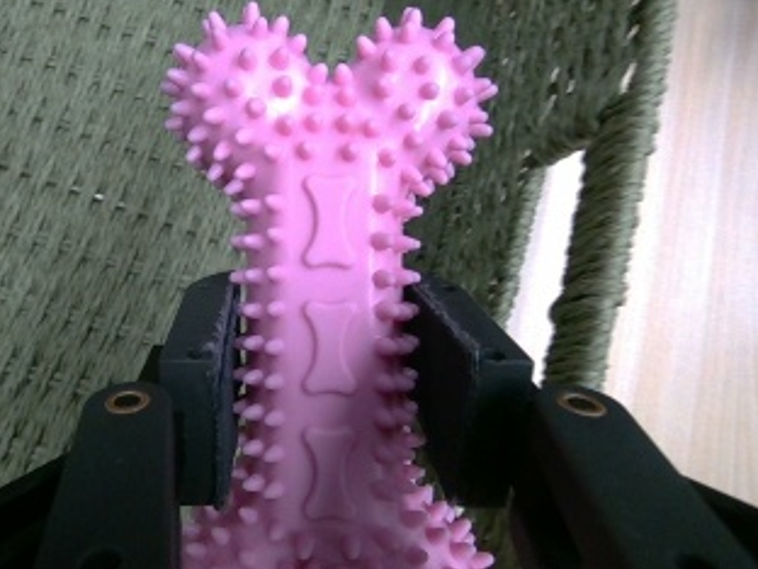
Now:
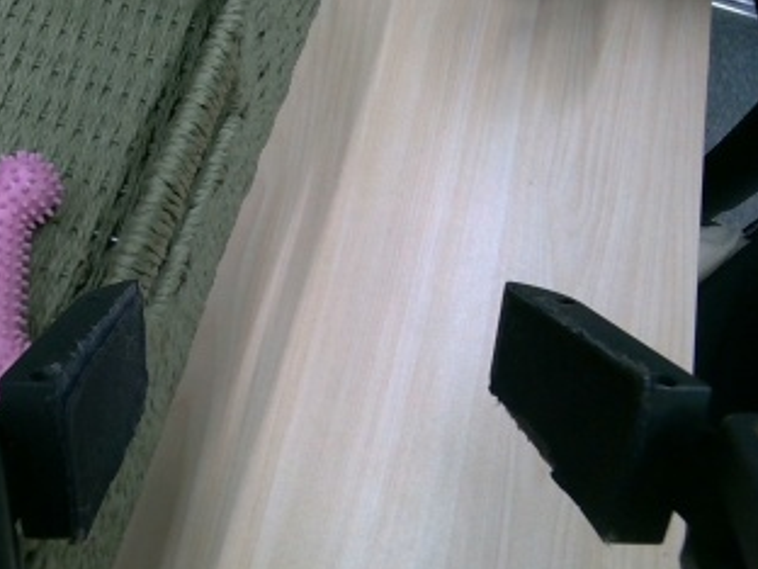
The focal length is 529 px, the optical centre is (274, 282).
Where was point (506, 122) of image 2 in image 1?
[711, 139]
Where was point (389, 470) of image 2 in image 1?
hidden
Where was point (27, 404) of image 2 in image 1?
on the gripper
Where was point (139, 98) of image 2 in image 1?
hidden
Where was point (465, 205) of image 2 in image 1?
[673, 234]
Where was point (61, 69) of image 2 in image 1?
hidden
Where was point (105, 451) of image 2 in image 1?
on the gripper
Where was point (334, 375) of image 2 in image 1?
hidden
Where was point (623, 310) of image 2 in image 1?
out of view
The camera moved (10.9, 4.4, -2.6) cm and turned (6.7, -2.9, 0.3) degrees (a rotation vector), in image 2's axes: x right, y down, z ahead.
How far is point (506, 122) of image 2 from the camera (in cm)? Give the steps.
In image 1: (711, 139)
Lens distortion: small
With the camera's turn undone = (711, 139) rotated by (-6.7, 2.9, -0.3) degrees = (745, 196)
Shift in x = 745 - 506 = 239 px
Pixels from centre = 745 - 274 = 471 px
Depth = (focal length × move right - pixels from centre × move ahead) / shift = (529 × 10.9 - 471 × (-2.6)) / 239 = (5766.1 - (-1224.6)) / 239 = 6990.7 / 239 = 29.2 cm
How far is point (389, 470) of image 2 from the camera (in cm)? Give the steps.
In image 1: hidden, so can't triangulate
Depth ≈ 23.6 cm
